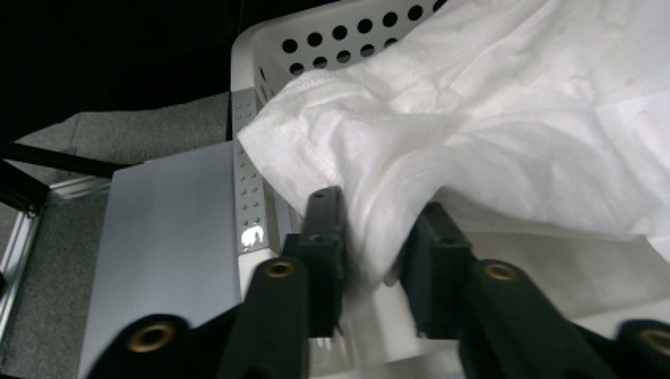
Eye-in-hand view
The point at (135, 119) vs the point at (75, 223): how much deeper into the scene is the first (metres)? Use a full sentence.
The distance from the camera to the point at (135, 119) exceeds that to the point at (75, 223) by 0.166 metres.
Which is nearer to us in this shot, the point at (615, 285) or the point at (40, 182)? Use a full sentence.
When the point at (615, 285) and the point at (40, 182) are compared by distance to the camera, the closer is the point at (615, 285).
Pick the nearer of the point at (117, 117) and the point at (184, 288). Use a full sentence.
Between the point at (184, 288) and the point at (117, 117), the nearer to the camera turns out to be the point at (184, 288).
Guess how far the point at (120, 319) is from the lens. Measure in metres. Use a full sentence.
Seen from the camera, the point at (120, 319) lies at a depth of 0.186 metres.
